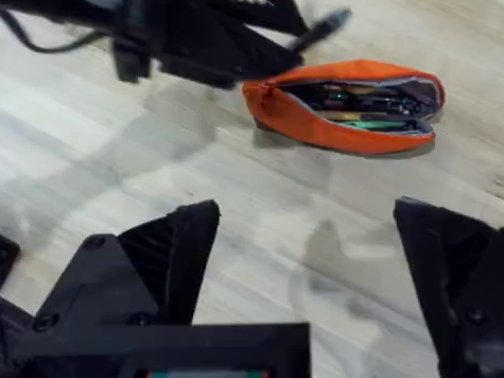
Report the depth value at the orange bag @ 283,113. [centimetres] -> 43.0 centimetres.
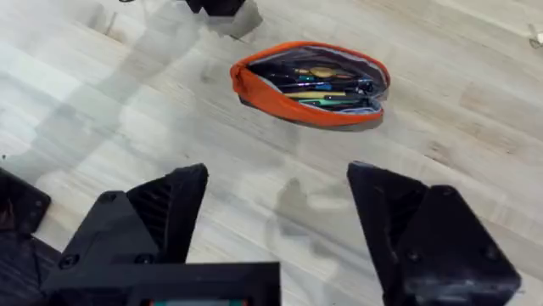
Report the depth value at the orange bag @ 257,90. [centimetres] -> 42.8 centimetres.
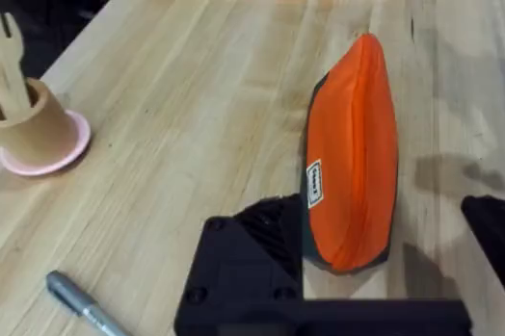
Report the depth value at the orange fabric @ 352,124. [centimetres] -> 25.4 centimetres.
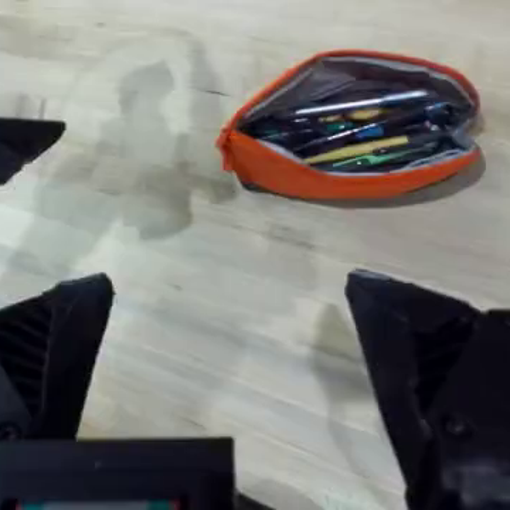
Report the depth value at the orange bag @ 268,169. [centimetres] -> 45.4 centimetres.
